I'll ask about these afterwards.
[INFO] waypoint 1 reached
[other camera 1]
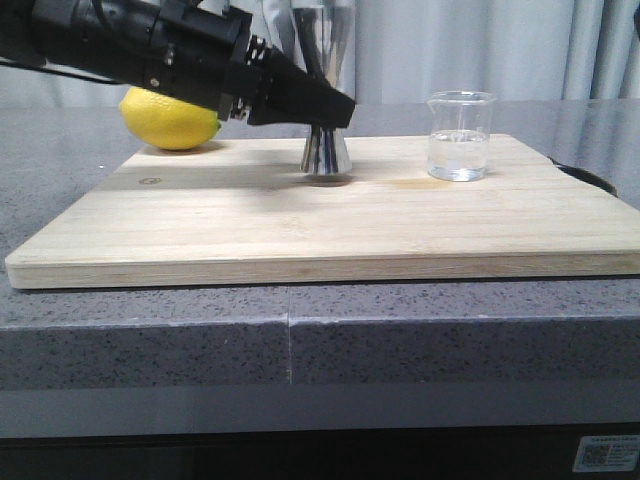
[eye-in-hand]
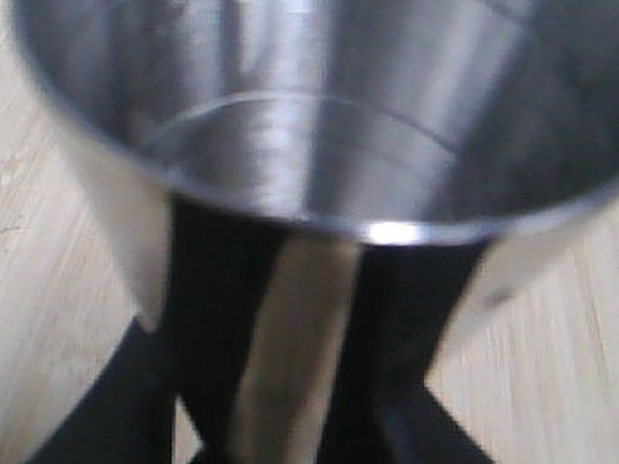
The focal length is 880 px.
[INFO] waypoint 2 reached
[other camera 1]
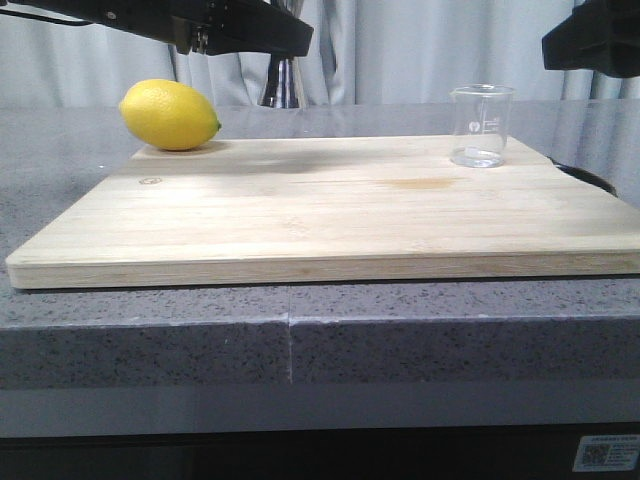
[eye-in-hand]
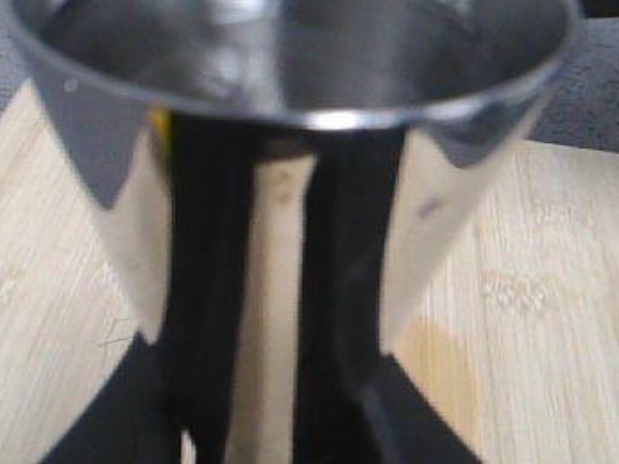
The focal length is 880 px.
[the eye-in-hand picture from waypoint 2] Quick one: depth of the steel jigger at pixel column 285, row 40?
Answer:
About 10.6 centimetres
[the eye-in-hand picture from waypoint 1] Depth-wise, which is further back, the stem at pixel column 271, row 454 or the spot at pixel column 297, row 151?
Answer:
The spot at pixel column 297, row 151
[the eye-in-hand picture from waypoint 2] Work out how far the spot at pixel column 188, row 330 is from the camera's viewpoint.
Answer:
About 7.6 centimetres
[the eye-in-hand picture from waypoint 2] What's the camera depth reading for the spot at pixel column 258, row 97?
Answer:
About 10.6 centimetres
